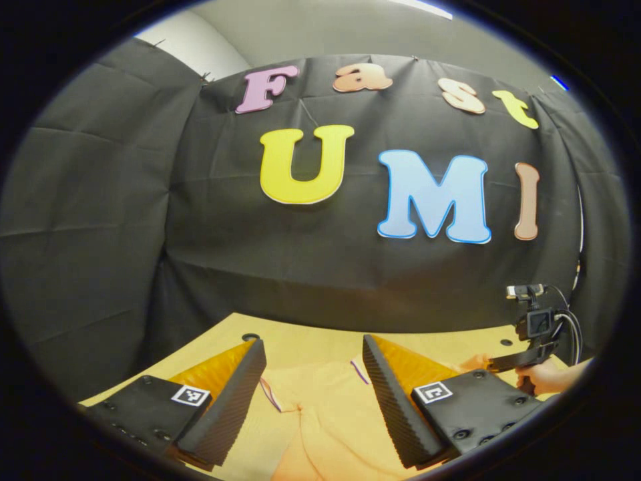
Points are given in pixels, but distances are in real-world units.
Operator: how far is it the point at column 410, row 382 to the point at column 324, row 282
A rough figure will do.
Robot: 61 centimetres.
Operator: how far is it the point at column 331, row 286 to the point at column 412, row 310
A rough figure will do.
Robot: 30 centimetres.
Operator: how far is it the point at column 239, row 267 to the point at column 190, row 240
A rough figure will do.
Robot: 27 centimetres.
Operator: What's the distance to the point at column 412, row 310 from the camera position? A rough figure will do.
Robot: 64 centimetres.
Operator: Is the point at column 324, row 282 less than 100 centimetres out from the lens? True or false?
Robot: True.
